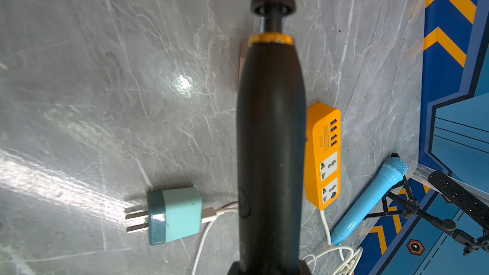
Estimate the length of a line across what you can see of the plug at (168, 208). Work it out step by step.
Real size ≈ 4.4 cm
Edges: (165, 190), (174, 239)
Size in pixels = √((174 − 165)² + (239 − 190)²) = 50 px
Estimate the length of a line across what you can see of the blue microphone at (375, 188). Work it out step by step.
Real size ≈ 22.8 cm
Edges: (331, 237), (403, 160)
Size in pixels = √((403 − 331)² + (237 − 160)²) = 105 px
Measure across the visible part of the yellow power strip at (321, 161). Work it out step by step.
Real size ≈ 15.9 cm
Edges: (321, 209), (323, 103)
Size in pixels = √((323 − 321)² + (209 − 103)²) = 106 px
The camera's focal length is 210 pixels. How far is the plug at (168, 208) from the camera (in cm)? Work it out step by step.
Distance from the camera = focal length × real size ÷ size in pixels = 210 × 4.4 ÷ 50 = 18.5 cm
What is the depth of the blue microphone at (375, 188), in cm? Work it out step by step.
Distance from the camera = focal length × real size ÷ size in pixels = 210 × 22.8 ÷ 105 = 45.6 cm
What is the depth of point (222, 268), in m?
0.30
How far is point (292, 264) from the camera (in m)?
0.07
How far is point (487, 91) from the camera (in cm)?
39.9
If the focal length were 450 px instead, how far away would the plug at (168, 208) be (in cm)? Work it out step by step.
Distance from the camera = focal length × real size ÷ size in pixels = 450 × 4.4 ÷ 50 = 39.6 cm
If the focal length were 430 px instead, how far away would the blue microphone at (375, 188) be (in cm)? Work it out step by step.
Distance from the camera = focal length × real size ÷ size in pixels = 430 × 22.8 ÷ 105 = 93.4 cm
